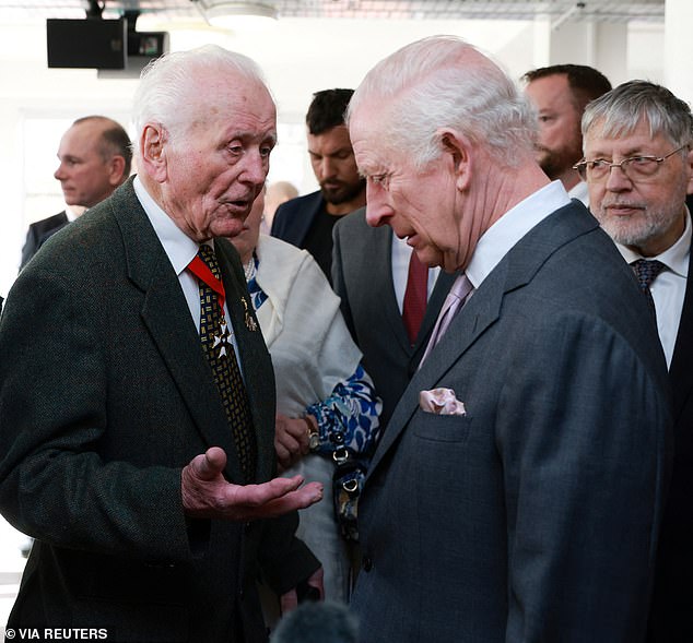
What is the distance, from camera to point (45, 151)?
13.8 meters

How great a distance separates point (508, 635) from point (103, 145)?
14.8 feet

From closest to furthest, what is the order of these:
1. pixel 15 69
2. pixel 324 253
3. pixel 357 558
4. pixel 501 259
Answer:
pixel 501 259 → pixel 357 558 → pixel 324 253 → pixel 15 69

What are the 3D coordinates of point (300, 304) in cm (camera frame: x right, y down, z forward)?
(-13, -5, 269)

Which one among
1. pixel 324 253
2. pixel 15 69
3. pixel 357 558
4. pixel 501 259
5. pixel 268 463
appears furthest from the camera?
pixel 15 69

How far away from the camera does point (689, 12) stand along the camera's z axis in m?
4.15

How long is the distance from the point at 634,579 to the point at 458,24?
1029cm

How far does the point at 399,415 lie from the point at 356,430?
36.0 inches

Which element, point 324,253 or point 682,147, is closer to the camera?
point 682,147

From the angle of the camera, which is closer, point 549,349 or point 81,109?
point 549,349

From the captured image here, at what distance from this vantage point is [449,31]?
11.3 meters

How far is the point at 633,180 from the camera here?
9.33ft

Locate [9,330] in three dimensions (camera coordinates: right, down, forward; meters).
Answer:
(-0.56, 0.01, 1.64)

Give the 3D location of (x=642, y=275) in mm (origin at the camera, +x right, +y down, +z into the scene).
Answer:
(825, -128, 2748)

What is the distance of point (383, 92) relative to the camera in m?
1.67

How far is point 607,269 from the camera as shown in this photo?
1.53 m

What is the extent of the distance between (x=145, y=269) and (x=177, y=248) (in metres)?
0.14

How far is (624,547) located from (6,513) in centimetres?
104

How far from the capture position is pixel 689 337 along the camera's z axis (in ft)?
8.27

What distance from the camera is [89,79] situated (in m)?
13.6

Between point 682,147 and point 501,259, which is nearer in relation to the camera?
point 501,259

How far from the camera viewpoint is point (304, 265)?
108 inches

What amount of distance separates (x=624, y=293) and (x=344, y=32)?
1080 cm
